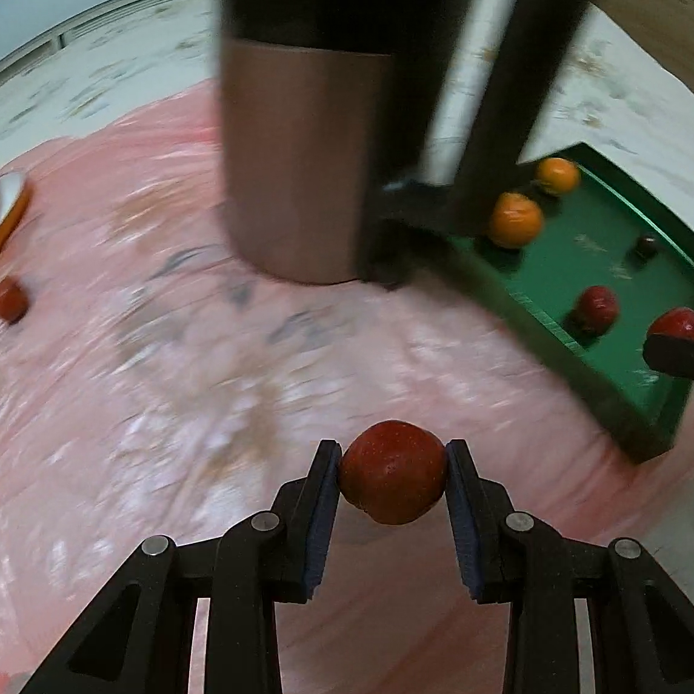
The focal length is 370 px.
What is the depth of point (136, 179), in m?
0.243
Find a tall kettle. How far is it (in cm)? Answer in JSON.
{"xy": [297, 146], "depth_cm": 15.3}
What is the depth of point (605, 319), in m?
0.221
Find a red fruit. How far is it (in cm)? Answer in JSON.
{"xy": [393, 472], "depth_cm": 10.1}
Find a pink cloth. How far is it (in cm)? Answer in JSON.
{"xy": [144, 401], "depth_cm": 17.1}
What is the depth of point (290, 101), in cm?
13.1
